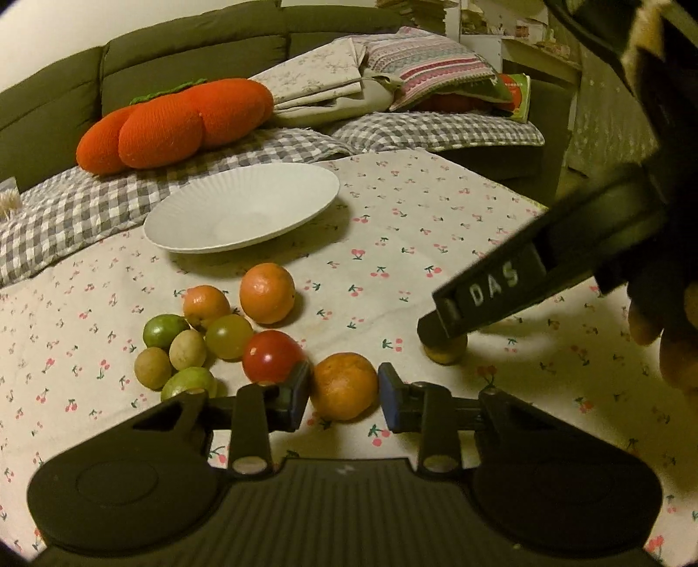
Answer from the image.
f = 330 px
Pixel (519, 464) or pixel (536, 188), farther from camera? Of pixel (519, 464) and pixel (536, 188), the more distant from the viewpoint is pixel (536, 188).
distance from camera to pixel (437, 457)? The range from the camera to pixel (437, 457) is 6.4 cm.
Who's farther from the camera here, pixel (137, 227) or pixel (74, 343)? Of pixel (137, 227) and pixel (74, 343), the camera is farther from pixel (137, 227).
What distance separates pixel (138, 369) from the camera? From the lens, pixel (138, 369) is about 17.3 cm away.
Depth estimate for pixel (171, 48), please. In this image, the depth of pixel (171, 48) is roughly 64.9 cm.
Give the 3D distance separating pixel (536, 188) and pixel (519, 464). The vector from pixel (536, 188) to pixel (519, 464) has a length of 100.6 cm.
